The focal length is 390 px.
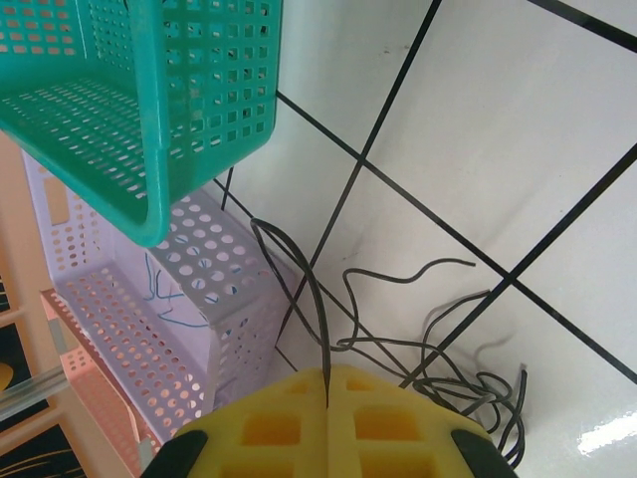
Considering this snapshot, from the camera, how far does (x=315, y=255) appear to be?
277 mm

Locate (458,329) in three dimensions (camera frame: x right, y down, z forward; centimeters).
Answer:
(7.8, 4.8, 21.8)

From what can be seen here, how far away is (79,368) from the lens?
701 mm

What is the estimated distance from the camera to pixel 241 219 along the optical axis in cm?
32.0

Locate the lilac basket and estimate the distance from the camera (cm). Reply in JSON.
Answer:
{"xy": [214, 300], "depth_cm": 25.0}

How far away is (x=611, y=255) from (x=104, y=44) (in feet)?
1.426

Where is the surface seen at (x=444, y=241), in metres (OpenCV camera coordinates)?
(0.066, -0.001, 0.207)

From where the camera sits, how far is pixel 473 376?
0.222 meters

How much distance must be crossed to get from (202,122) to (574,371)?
0.217 metres

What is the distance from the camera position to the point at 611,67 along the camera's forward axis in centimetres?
14.0

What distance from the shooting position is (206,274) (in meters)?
0.265

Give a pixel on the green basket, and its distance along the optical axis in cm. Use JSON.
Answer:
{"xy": [160, 119], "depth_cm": 15.6}

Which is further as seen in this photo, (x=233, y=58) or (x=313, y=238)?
(x=313, y=238)

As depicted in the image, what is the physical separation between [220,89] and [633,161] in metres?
0.183

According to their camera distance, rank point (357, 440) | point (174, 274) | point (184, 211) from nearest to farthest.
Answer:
point (357, 440)
point (174, 274)
point (184, 211)

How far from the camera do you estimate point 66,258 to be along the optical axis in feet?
1.660

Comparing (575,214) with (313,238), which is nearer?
(575,214)

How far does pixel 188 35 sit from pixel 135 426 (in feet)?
1.502

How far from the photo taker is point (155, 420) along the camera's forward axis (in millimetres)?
415

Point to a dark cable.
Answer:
(317,300)
